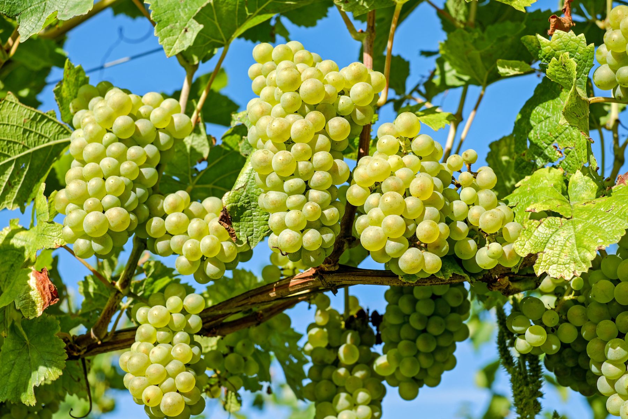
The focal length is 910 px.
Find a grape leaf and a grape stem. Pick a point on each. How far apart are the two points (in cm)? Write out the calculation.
Grape leaf: pixel (549, 131), depth ≈ 68.3 cm
Grape stem: pixel (297, 293), depth ≈ 66.9 cm
Gap across the image ≈ 22.3 cm
Depth gap = 68.3 - 66.9 = 1.4 cm
Distance = sqrt(gap across the image^2 + depth gap^2) = sqrt(22.3^2 + 1.4^2) = 22.3 cm
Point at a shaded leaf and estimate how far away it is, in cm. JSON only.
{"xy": [247, 208], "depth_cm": 65.8}
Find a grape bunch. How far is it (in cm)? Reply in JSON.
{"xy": [305, 142], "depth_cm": 61.0}
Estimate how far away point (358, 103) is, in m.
0.627
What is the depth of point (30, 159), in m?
0.757
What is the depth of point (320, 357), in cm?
77.5
